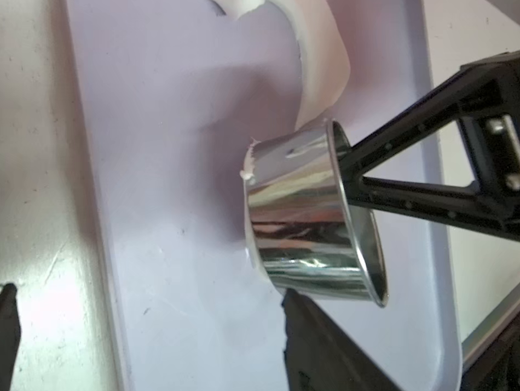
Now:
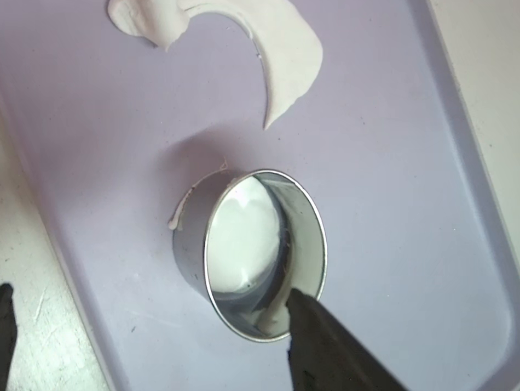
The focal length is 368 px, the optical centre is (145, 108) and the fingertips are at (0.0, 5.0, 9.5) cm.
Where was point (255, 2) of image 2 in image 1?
[308, 5]
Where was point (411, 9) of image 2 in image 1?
[413, 60]
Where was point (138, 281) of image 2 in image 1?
[160, 257]
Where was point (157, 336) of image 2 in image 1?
[168, 324]
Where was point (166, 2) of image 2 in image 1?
out of view
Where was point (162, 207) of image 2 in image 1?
[196, 183]
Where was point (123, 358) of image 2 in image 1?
[131, 343]
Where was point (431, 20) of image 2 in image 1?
[426, 73]
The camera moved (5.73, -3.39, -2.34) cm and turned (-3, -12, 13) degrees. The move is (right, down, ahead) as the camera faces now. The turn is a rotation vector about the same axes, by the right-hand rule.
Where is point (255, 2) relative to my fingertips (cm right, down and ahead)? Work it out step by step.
Match in image 1: (308, 5)
Lens distortion: small
With the camera's turn undone = (308, 5) rotated by (3, 12, -13) degrees = (380, -79)
Shift in x = 380 − 255 = 125 px
Pixels from centre = 380 − 145 = 235 px
Depth = (focal length × move right − pixels from centre × move ahead) / shift = (368 × 5.73 − 235 × (-2.34)) / 125 = (2108.64 − (-549.9)) / 125 = 2658.54 / 125 = 21.3 cm
Right of the camera ≈ 6.3 cm
Down from the camera ≈ -5.7 cm
From the fingertips = (right, down, depth) − fingertips = (6.3, -5.7, 21.3) − (0.0, 5.0, 9.5) = (6.3, -10.7, 11.8) cm
Would the fingertips close on that exact spot? no
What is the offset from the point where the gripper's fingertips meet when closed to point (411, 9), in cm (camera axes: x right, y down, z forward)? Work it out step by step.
Match in image 1: (413, 60)
Lens distortion: small
With the camera's turn undone = (413, 60) rotated by (3, 12, -13) degrees = (533, -54)
Shift in x = 533 − 411 = 122 px
Pixels from centre = 533 − 145 = 388 px
Depth = (focal length × move right − pixels from centre × move ahead) / shift = (368 × 5.73 − 388 × (-2.34)) / 122 = (2108.64 − (-907.92)) / 122 = 3016.56 / 122 = 24.7 cm
Right of the camera ≈ 17.8 cm
Down from the camera ≈ -6.2 cm
From the fingertips = (right, down, depth) − fingertips = (17.8, -6.2, 24.7) − (0.0, 5.0, 9.5) = (17.8, -11.2, 15.2) cm
Would the fingertips close on that exact spot? no
